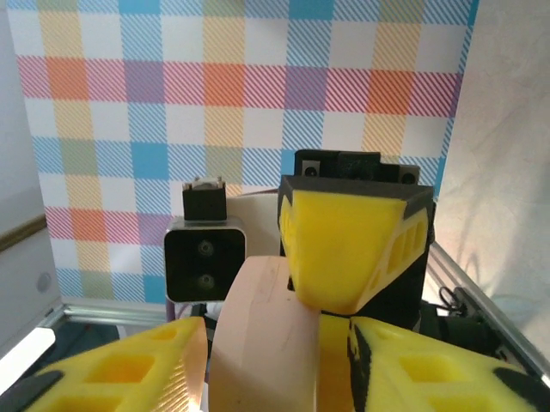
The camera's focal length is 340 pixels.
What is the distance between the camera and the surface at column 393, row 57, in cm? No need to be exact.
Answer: Maybe 68 centimetres.
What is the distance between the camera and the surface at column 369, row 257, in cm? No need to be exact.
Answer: Close to 8 centimetres.
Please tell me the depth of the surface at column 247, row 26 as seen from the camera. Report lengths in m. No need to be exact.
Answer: Looks like 0.68 metres.
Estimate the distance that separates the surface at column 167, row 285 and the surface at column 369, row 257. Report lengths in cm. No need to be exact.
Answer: Just about 12 centimetres.
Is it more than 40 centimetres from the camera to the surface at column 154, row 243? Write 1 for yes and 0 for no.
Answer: 1
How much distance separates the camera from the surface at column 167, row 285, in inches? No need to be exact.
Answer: 7 inches or so.
